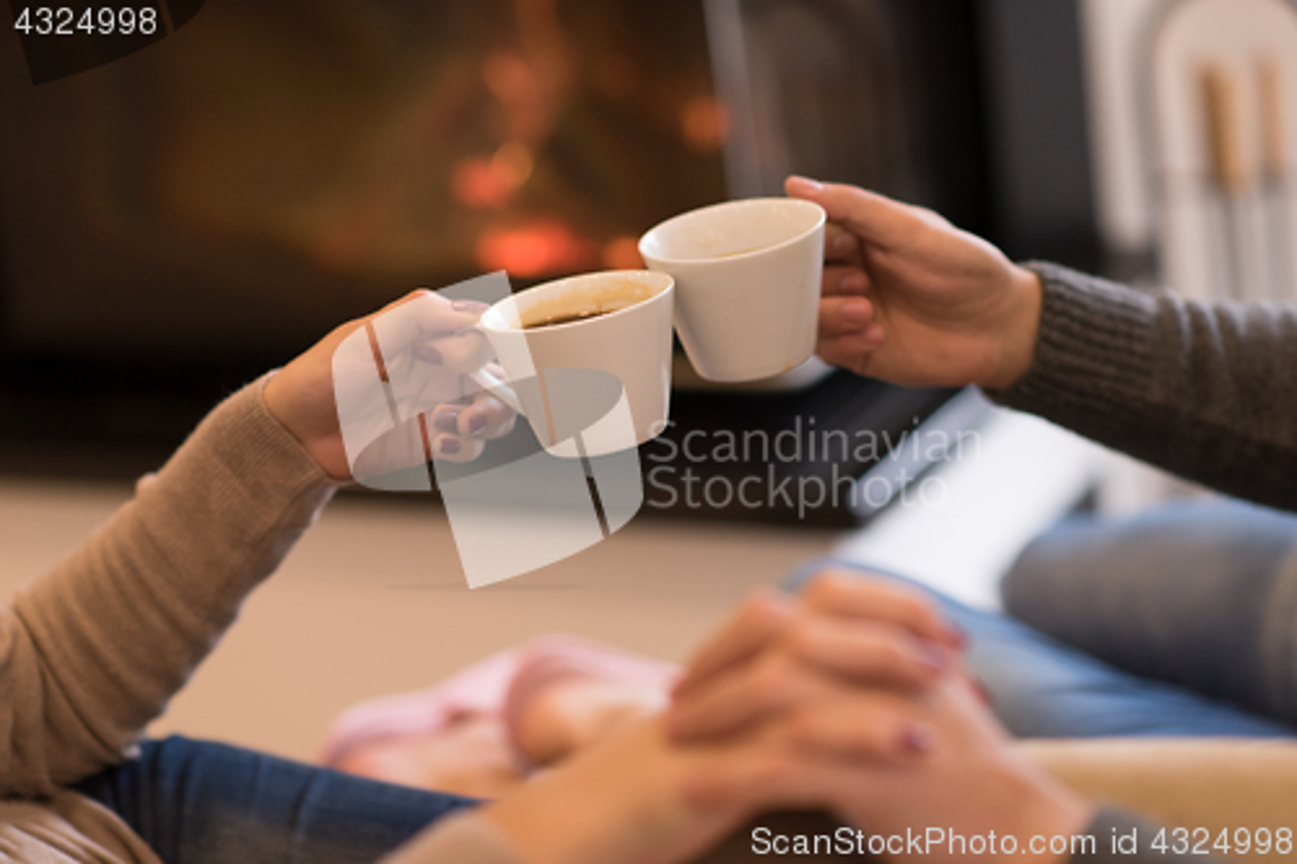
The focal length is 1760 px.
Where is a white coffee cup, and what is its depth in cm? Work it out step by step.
Pixel: (587, 354)
Edges: (483, 387), (670, 336)
Span in pixels = √((670 - 483)² + (387 - 336)²) = 194 px
Real span ≈ 8.7 cm
Distance from the camera = focal length × real span / span in pixels = 1760 × 8.7 / 194 = 78.9 cm
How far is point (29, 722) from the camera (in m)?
0.940
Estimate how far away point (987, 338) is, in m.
1.009
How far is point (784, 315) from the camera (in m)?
0.844
